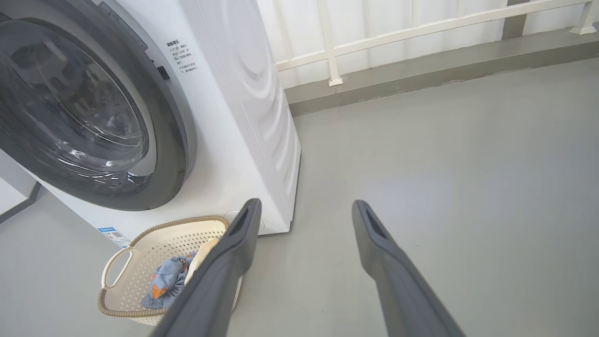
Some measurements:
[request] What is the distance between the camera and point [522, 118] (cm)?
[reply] 72.7
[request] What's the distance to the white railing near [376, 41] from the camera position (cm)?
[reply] 109.0
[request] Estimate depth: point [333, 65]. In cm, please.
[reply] 116.9
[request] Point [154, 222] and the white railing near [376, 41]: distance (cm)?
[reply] 116.0
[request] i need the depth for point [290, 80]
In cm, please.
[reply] 130.3
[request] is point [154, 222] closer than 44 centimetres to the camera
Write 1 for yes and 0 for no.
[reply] 0
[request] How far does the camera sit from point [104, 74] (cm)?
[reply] 40.7
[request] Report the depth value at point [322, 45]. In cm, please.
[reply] 115.3
